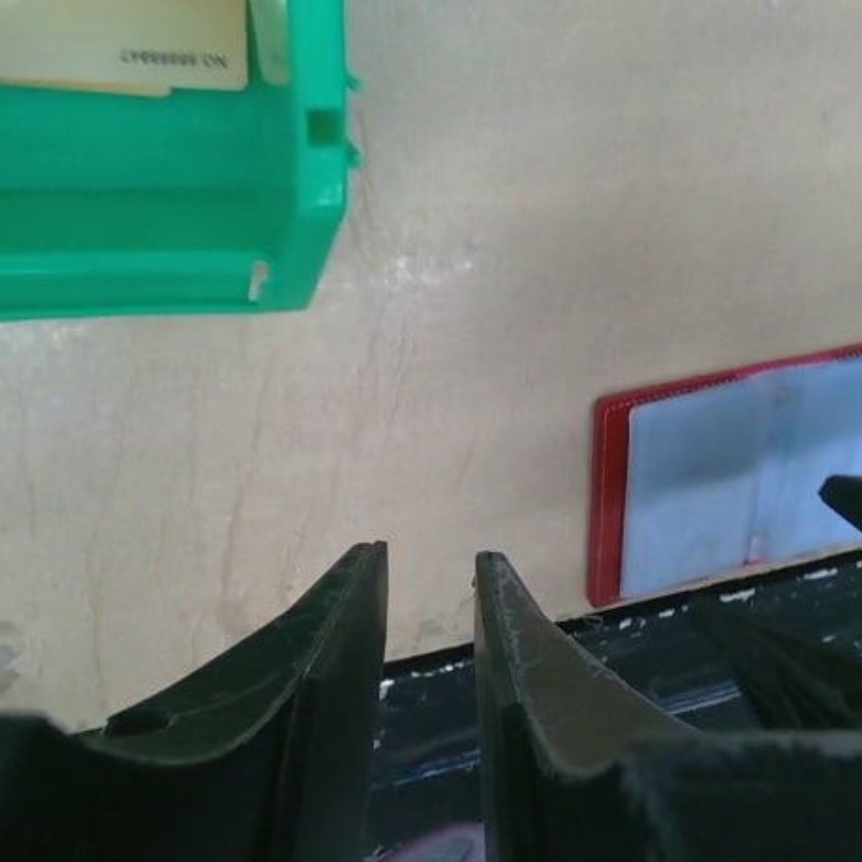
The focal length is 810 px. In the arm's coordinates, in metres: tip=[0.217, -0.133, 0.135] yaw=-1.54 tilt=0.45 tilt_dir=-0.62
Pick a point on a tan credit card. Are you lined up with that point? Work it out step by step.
Tan credit card: at (130, 32)
Spot straight below the gripper: (331, 325)
Gap right in the image ≈ -0.045 m
Gap up in the image ≈ 0.084 m
Image right, in the arm's axes = (cos(yaw), sin(yaw)) = (cos(-1.54), sin(-1.54)) = (0.031, -1.000)
Image up, in the arm's axes = (-sin(yaw), cos(yaw)) = (1.000, 0.031)
Move = gap right × image right + gap up × image up = -0.045 × (0.031, -1.000) + 0.084 × (1.000, 0.031) = (0.083, 0.048) m
Goal = tip + move = (0.217, -0.133) + (0.083, 0.048) = (0.300, -0.085) m
Length of the move = √(0.083² + 0.048²) = 0.096 m
Lined up (within 0.02 m)? 0.096 ≥ 0.02, so no
